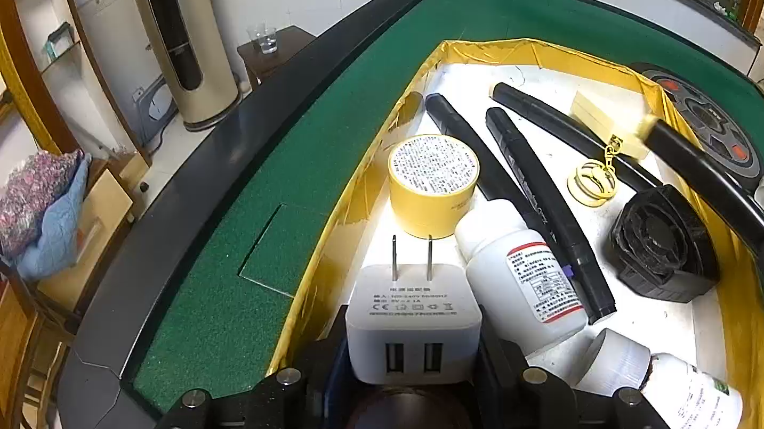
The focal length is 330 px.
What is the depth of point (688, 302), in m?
0.125
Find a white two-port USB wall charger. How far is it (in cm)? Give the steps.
Position in the image: (413, 322)
Endpoints: (347, 309), (481, 313)
Apparent size = √((481 - 347)² + (313 - 309)²) = 134 px
True size ≈ 4.0 cm
Distance from the camera = focal length × true size / apparent size = 330 × 4.0 / 134 = 9.9 cm
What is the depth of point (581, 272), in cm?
13.1
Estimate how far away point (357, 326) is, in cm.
9.1
